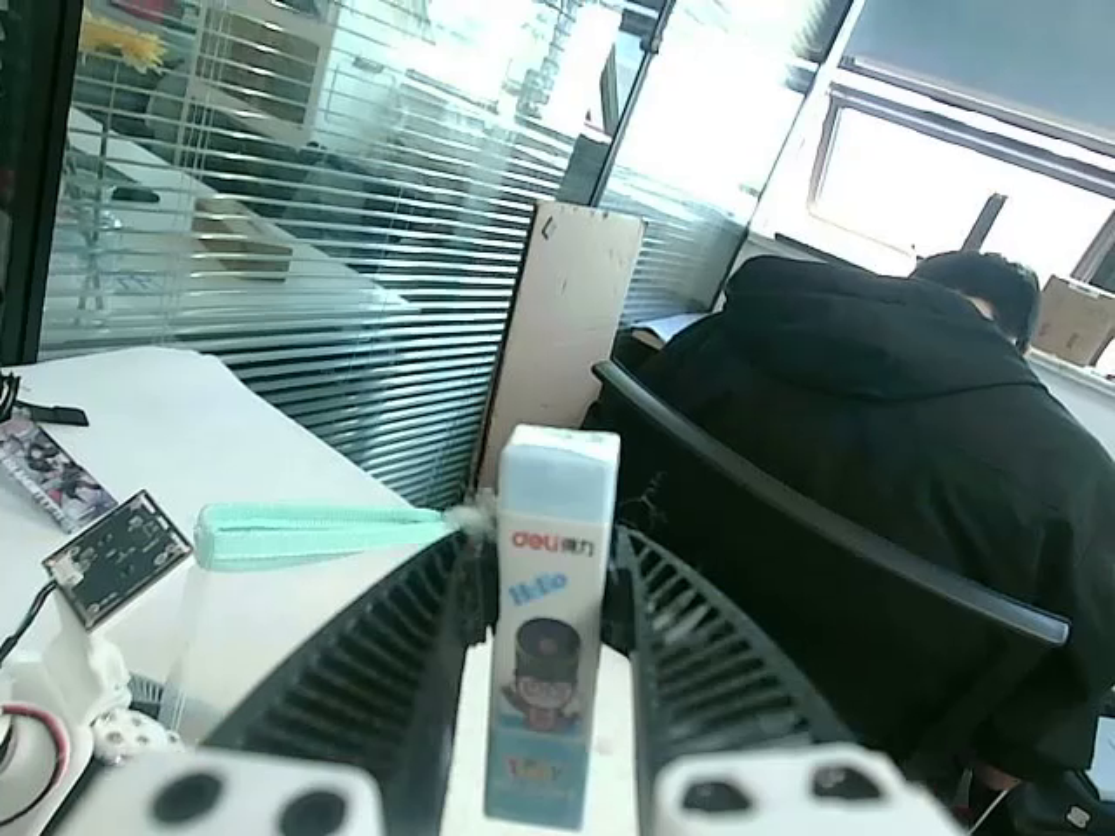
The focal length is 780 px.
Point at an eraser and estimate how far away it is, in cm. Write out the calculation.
Position in the image: (549, 610)
Opposite edges: (497, 623), (599, 632)
Size in the image = √((599 − 497)² + (632 − 623)²) = 102 px
True size ≈ 1.7 cm
Distance = focal length × true size / size in the image = 780 × 1.7 / 102 = 13.0 cm
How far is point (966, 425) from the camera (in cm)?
76.8
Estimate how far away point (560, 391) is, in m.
1.522
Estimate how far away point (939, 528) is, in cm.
75.6
